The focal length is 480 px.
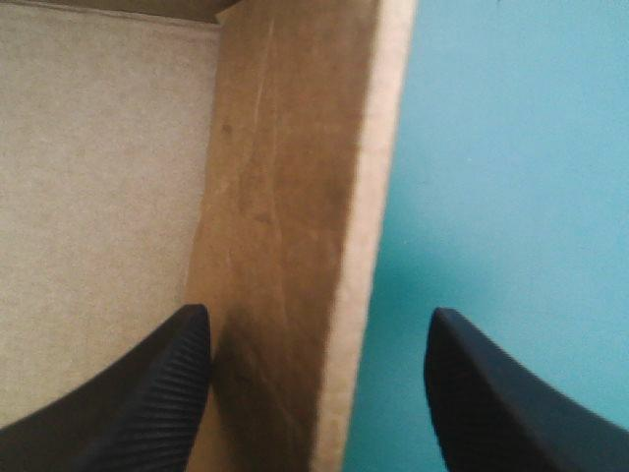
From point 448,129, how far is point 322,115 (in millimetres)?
95

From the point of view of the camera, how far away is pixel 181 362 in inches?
3.87

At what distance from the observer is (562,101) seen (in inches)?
6.36

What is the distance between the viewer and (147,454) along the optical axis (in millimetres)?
81

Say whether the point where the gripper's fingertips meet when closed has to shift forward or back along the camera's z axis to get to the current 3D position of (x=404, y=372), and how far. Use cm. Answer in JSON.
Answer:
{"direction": "forward", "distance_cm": 4.8}

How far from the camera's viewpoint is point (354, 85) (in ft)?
0.239

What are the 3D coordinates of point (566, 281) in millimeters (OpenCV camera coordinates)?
(85, 23, 164)

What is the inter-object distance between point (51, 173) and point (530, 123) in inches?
6.33

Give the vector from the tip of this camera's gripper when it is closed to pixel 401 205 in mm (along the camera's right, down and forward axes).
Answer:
(29, -35, 45)

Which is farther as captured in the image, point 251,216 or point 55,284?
point 55,284

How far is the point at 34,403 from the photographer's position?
172 millimetres

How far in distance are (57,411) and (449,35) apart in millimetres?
152

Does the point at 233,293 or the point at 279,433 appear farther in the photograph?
the point at 233,293

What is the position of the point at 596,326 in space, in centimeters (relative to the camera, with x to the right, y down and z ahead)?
(9.4, 3.8, 16.4)

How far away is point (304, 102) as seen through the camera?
3.52 inches

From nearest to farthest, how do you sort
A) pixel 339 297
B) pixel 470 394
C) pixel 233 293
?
pixel 339 297 → pixel 470 394 → pixel 233 293

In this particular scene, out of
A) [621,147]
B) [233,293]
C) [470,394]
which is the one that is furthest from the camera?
[621,147]

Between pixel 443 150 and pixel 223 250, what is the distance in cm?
8.3

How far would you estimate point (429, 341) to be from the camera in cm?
11.7

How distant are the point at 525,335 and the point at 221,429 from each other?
107 mm

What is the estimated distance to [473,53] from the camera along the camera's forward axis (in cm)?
16.3

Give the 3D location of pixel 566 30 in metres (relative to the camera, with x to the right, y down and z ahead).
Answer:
(0.083, -0.060, 0.161)

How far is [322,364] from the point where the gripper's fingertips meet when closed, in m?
0.049

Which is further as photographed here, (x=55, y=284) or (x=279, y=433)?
(x=55, y=284)

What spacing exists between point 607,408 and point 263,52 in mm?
160

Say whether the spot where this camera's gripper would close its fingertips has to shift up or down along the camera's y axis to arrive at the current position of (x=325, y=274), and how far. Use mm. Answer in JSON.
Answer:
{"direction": "up", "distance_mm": 23}

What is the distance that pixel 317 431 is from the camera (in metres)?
0.074
